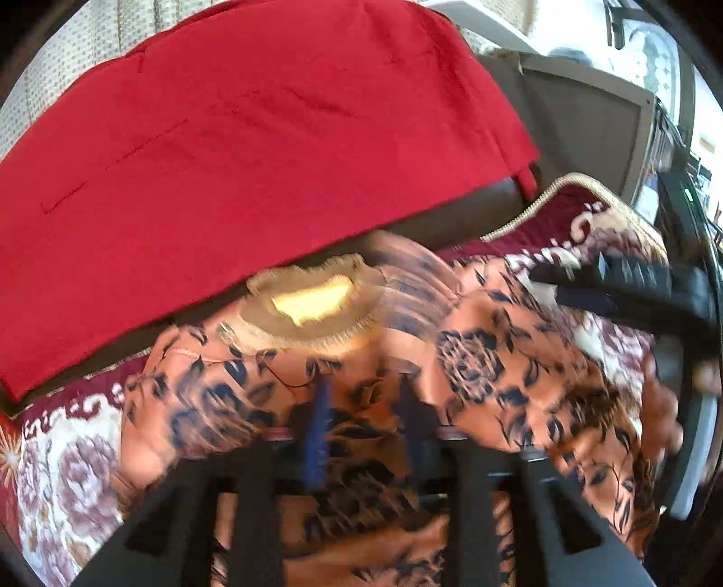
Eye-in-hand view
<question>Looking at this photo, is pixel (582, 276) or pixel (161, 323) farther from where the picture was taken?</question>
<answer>Pixel (161, 323)</answer>
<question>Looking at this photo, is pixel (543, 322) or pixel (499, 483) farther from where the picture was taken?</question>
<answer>Pixel (543, 322)</answer>
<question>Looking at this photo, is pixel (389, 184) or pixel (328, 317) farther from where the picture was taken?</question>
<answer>Pixel (389, 184)</answer>
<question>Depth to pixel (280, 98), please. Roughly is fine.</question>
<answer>Around 0.30 m</answer>
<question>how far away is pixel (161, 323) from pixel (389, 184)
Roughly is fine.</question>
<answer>Around 0.38 m</answer>
